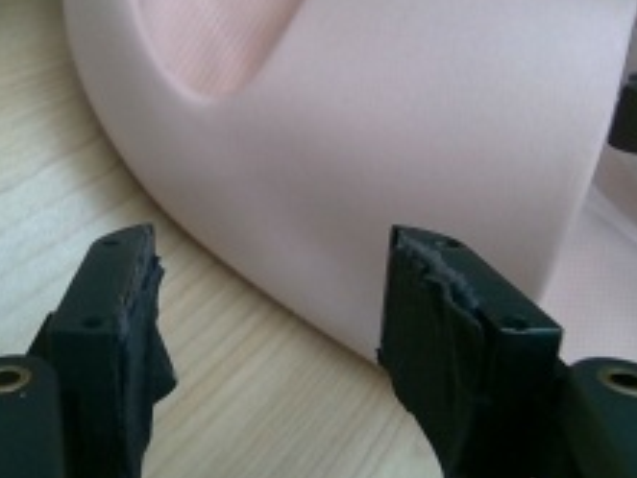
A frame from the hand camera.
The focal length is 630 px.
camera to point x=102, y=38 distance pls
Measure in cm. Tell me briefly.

The camera is 14.7 cm from point x=102, y=38.

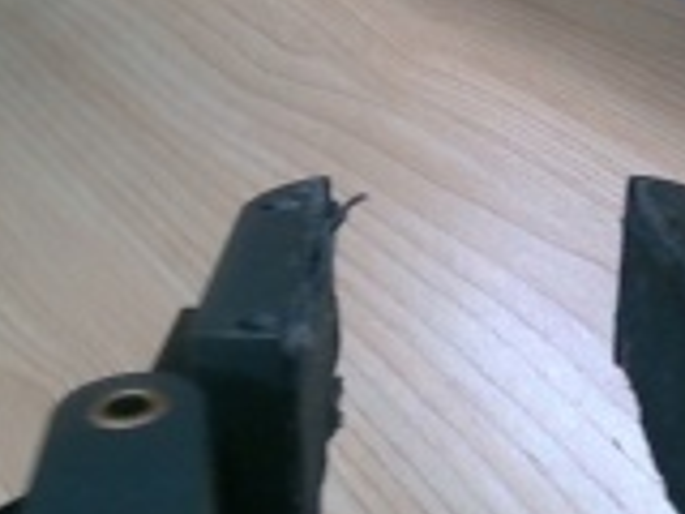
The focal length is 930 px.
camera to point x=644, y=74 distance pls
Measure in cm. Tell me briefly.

The camera is 24.0 cm from point x=644, y=74.

